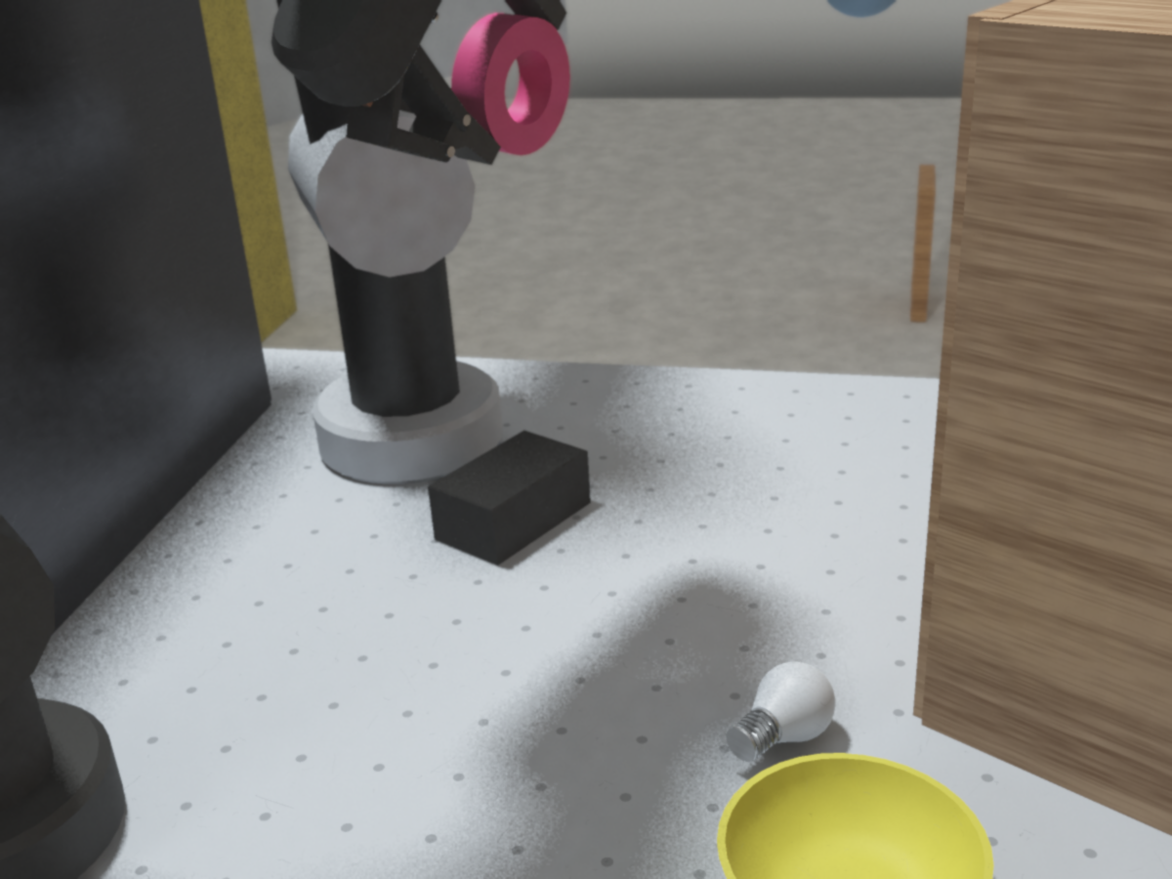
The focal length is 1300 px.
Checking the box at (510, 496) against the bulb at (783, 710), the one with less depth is the bulb.
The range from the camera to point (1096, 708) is 50 centimetres.
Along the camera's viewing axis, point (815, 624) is 64 centimetres out.
